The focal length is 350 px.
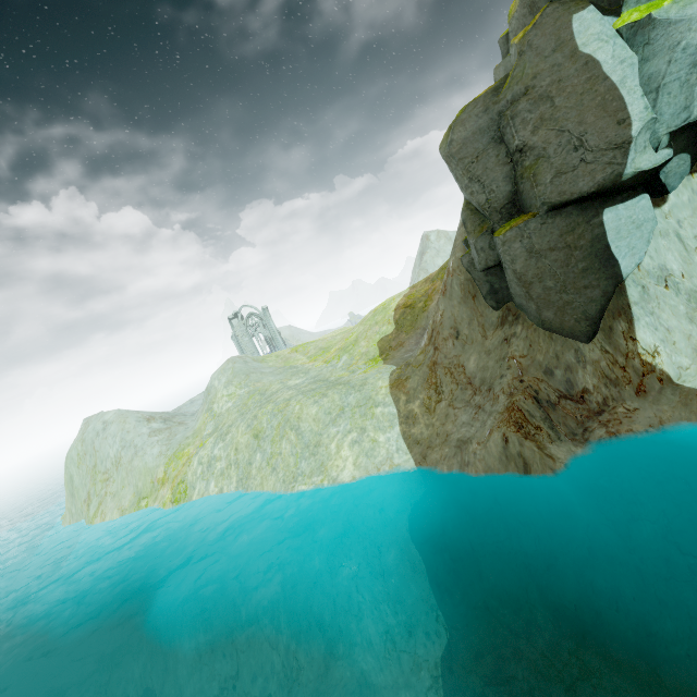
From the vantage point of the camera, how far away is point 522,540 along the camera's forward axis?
41.0ft

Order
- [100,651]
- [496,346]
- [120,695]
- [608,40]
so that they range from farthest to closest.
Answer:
[100,651] > [120,695] > [496,346] > [608,40]

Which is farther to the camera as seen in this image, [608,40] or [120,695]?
[120,695]

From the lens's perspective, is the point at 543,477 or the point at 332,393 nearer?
the point at 543,477

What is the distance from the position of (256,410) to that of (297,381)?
15.4 ft

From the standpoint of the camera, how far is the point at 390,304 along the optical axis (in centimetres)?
3180

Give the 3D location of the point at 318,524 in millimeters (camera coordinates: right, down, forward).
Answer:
(-1470, 8635, 17109)

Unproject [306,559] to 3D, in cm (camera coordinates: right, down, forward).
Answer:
(-194, 977, 1616)

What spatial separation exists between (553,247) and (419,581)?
1361 cm

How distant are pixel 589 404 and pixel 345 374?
54.5 ft

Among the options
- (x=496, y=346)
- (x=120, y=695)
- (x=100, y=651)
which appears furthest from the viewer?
(x=100, y=651)

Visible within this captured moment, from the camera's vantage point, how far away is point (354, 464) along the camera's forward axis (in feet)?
59.6

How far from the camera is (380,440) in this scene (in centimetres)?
1830

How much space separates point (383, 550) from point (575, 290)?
42.2 feet

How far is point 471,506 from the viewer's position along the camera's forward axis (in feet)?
45.3

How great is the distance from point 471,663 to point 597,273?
561 inches

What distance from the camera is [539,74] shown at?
12070mm

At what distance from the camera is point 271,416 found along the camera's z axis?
24.0m

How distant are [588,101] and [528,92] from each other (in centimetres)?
195

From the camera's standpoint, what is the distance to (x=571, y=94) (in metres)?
11.7

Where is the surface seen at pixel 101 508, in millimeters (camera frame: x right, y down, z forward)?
(-22075, 14278, 31188)

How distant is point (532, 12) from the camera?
16.8 meters

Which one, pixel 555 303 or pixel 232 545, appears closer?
pixel 555 303
